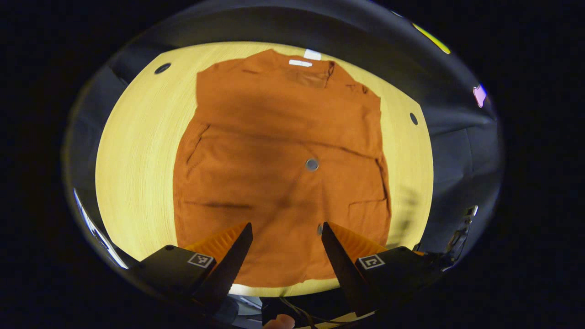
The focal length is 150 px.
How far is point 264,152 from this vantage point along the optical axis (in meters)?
0.23

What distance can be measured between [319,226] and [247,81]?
0.34 m

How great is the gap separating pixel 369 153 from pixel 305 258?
27.2cm

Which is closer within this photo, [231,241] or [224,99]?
[231,241]

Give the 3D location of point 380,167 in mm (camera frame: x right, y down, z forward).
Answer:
(200, -1, 284)

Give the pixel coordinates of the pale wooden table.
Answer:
[137, 151]

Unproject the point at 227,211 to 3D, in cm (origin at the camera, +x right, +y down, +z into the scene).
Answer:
(-10.1, 7.8, 20.7)

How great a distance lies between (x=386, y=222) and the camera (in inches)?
10.68

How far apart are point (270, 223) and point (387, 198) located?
263 mm

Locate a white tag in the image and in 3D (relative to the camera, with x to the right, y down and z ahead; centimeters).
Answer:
(300, 63), at (2.2, -29.0, 26.8)

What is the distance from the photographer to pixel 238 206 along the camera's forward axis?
0.21m

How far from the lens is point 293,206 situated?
0.23m

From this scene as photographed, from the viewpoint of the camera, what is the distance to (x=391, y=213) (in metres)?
0.28

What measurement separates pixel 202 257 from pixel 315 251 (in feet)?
0.73

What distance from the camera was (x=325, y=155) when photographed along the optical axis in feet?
0.83

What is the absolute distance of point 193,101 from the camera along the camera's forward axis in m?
0.21

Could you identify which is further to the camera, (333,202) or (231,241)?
(333,202)

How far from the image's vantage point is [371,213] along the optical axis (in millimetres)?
267

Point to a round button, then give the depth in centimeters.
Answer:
(312, 164), 24.6 centimeters

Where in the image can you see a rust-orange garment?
[283,164]

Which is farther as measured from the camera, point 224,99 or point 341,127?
point 341,127
